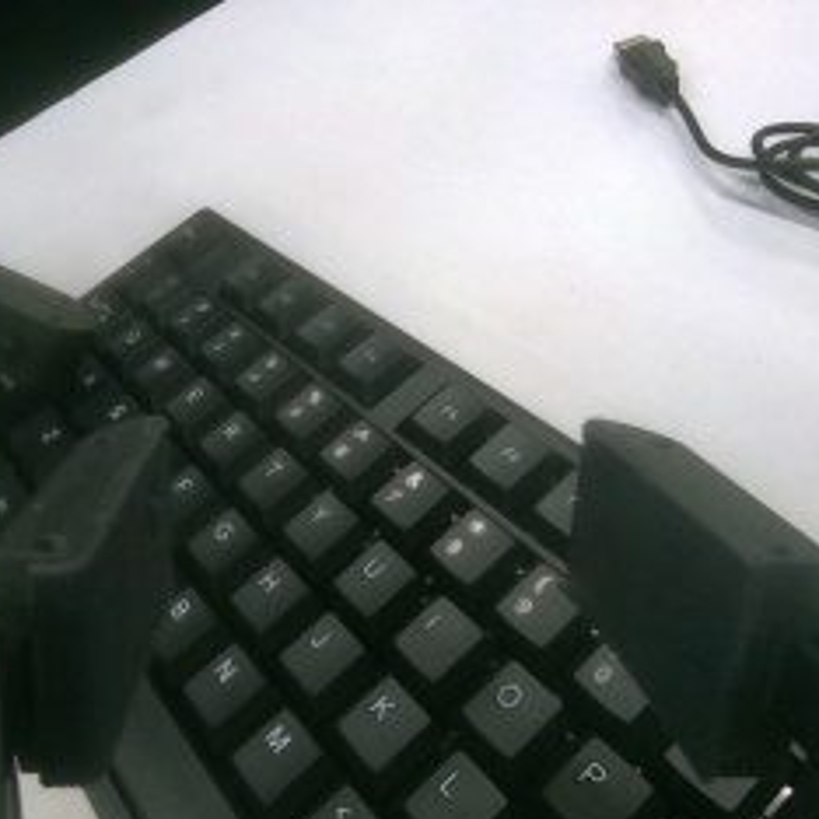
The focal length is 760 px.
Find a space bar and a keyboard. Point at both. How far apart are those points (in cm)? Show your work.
Space bar: at (162, 778), depth: about 15.0 cm
Keyboard: at (390, 694), depth: about 14.6 cm
Offset in the image plane: about 4.8 cm
Depth offset = 15.0 - 14.6 = 0.4 cm
Total distance = sqrt(offset in the image plane^2 + depth offset^2) = sqrt(4.8^2 + 0.4^2) = 4.8 cm
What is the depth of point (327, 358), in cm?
20.7
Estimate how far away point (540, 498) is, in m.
0.164
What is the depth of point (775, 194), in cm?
22.7
